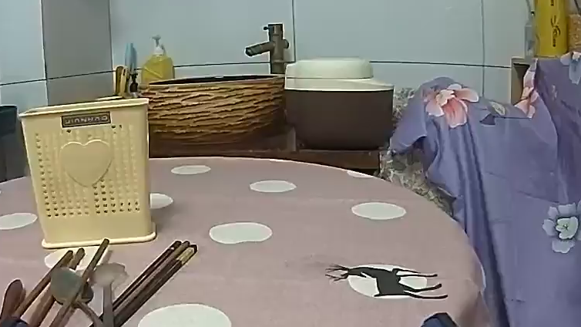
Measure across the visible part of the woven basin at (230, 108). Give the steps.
Physical size ~ 14.6 cm
Opposite edges: (212, 77), (216, 142)
Size in pixels = sqrt((216 - 212)**2 + (142 - 77)**2) = 65 px
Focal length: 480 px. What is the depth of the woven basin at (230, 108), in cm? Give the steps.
Distance from the camera = focal length * physical size / size in pixels = 480 * 14.6 / 65 = 107.8 cm
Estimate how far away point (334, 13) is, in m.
1.326
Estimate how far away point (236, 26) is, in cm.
139.3
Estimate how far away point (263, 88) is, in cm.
106.0
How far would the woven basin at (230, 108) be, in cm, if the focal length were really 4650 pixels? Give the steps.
Distance from the camera = focal length * physical size / size in pixels = 4650 * 14.6 / 65 = 1044.5 cm
